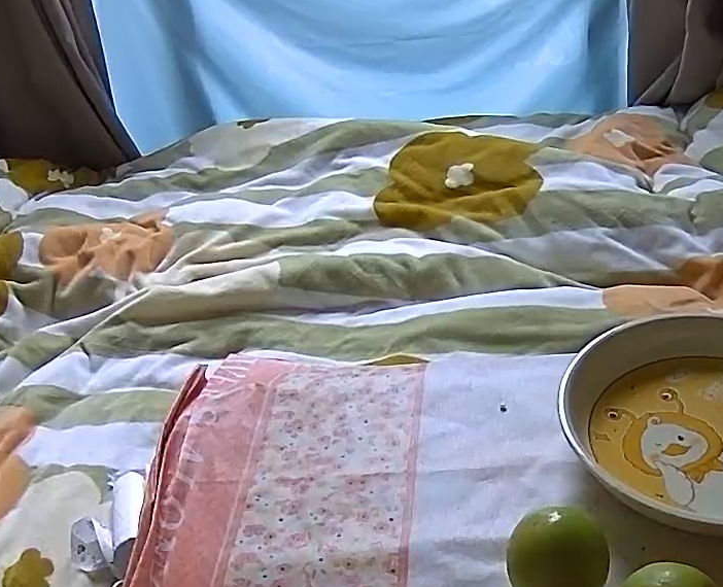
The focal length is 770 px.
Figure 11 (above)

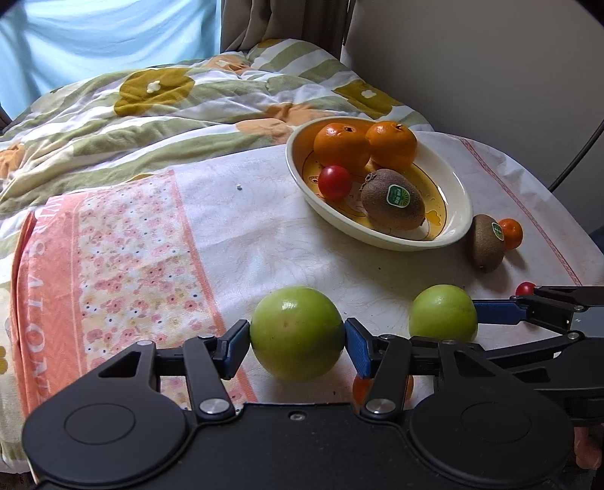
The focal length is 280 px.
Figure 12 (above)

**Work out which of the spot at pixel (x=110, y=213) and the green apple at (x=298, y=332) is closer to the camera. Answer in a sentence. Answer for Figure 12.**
For the spot at pixel (x=110, y=213) versus the green apple at (x=298, y=332), closer to the camera is the green apple at (x=298, y=332).

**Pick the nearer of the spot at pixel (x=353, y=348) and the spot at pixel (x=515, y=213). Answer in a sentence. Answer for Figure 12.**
Depth-wise, of the spot at pixel (x=353, y=348) and the spot at pixel (x=515, y=213), the nearer is the spot at pixel (x=353, y=348).

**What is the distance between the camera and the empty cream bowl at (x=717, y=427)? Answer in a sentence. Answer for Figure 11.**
The distance between the lens and the empty cream bowl at (x=717, y=427) is 0.442 meters.

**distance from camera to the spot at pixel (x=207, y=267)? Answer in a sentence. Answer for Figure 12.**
In camera coordinates, the spot at pixel (x=207, y=267) has a depth of 0.207 meters.

